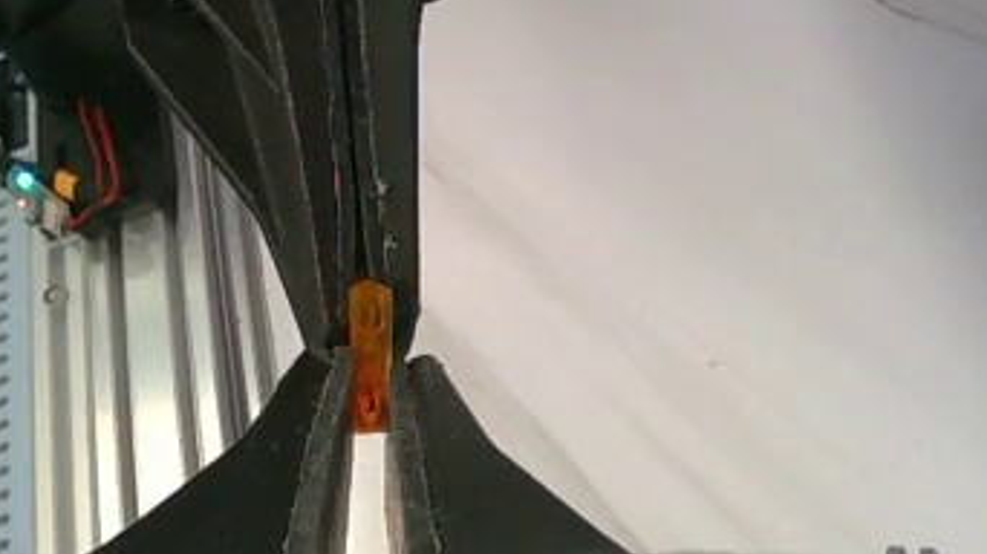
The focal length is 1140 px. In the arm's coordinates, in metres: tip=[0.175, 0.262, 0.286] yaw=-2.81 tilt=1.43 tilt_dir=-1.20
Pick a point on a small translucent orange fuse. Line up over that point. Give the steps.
Small translucent orange fuse: at (370, 301)
Spot straight below the gripper: (345, 374)
Offset right in the picture ≈ 0.006 m
Offset up in the picture ≈ 0.005 m
Picture right, in the arm's axes = (cos(yaw), sin(yaw)) = (cos(-2.81), sin(-2.81)) = (-0.946, -0.326)
Picture up, in the arm's axes = (-sin(yaw), cos(yaw)) = (0.326, -0.946)
Move = offset right * picture right + offset up * picture up = 0.006 * (-0.946, -0.326) + 0.005 * (0.326, -0.946) = (-0.004, -0.007) m
Goal = tip + move = (0.175, 0.262) + (-0.004, -0.007) = (0.171, 0.255) m
Length of the move = sqrt((-0.004)^2 + (-0.007)^2) = 0.008 m
Lined up to begin with (within 0.02 m)? 0.008 < 0.02, so yes
